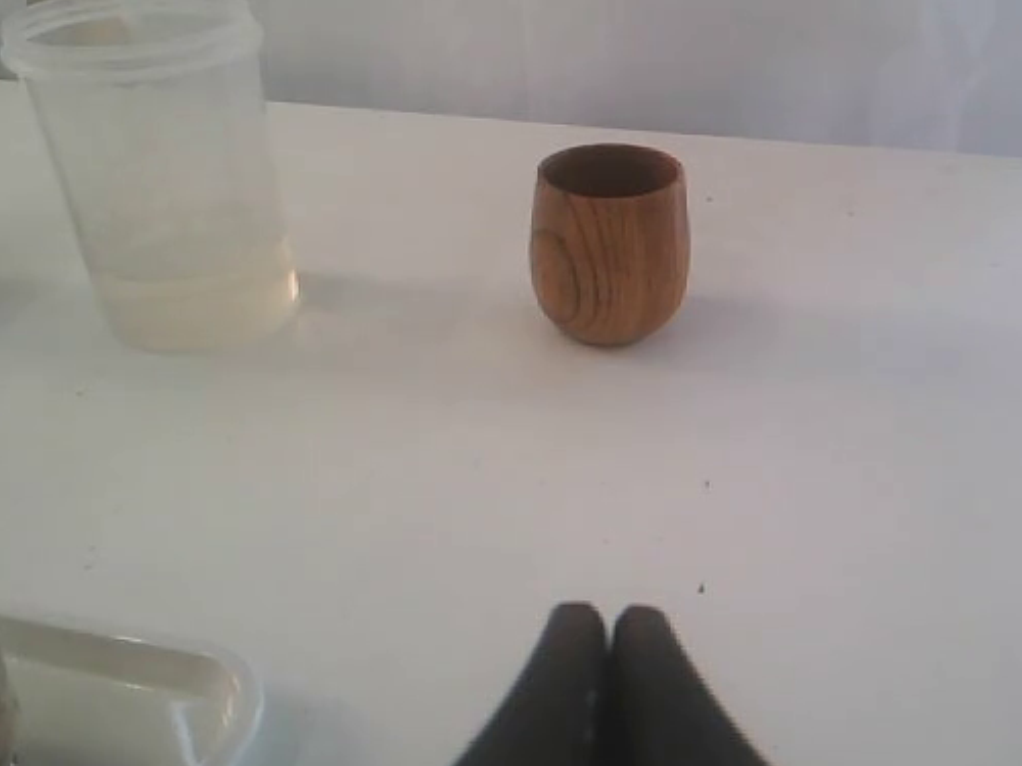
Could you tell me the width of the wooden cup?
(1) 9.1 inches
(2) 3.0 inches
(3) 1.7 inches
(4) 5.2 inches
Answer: (2) 3.0 inches
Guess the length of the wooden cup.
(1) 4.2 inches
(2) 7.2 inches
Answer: (1) 4.2 inches
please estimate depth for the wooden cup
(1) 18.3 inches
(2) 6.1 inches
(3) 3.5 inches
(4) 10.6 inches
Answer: (1) 18.3 inches
